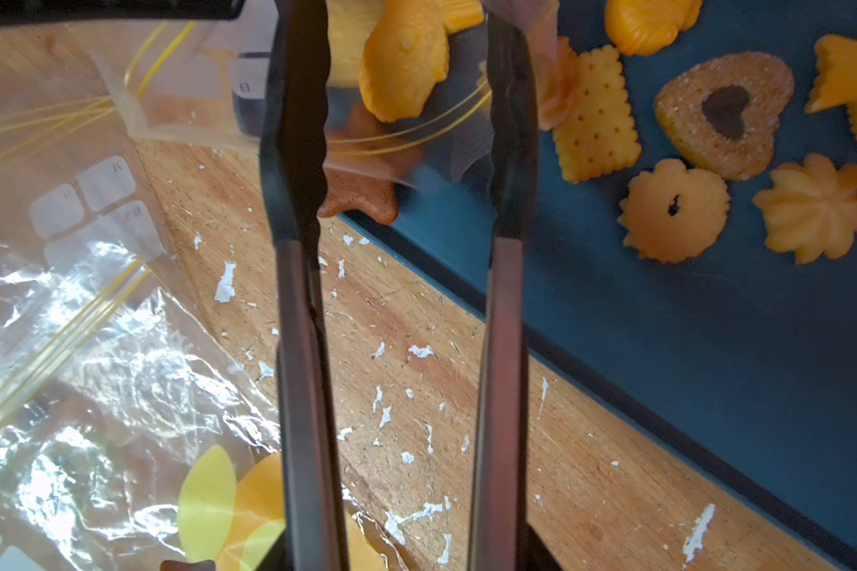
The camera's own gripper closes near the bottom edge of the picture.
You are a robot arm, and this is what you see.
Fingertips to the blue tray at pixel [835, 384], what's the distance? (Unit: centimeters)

21.6

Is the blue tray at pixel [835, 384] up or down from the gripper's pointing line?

down

